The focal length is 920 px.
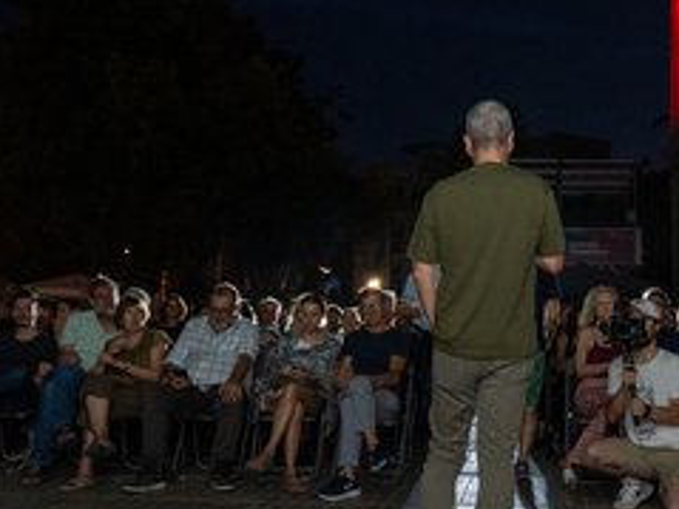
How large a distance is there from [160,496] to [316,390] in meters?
1.47

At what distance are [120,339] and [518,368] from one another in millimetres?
5228

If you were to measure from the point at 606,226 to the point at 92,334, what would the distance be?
24.8 metres

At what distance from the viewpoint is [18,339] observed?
351 inches

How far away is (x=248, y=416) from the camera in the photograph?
28.1ft

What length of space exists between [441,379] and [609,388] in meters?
3.21

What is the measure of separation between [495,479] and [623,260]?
27266mm

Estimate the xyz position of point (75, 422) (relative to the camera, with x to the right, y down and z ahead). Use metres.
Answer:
(-2.22, 1.39, 8.69)

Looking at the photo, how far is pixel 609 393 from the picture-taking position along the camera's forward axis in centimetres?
678

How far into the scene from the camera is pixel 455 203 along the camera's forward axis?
4043 mm

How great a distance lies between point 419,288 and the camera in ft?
13.5

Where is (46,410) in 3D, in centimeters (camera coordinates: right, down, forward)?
(-233, 122, 826)

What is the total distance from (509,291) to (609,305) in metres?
4.18

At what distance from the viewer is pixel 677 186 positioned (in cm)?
1890

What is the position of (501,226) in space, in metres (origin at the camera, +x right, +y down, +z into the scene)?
(0.71, -0.13, 3.97)

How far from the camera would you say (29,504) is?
280 inches

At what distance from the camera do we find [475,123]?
416cm

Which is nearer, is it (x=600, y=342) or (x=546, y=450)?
(x=600, y=342)

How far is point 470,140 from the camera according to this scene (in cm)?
428
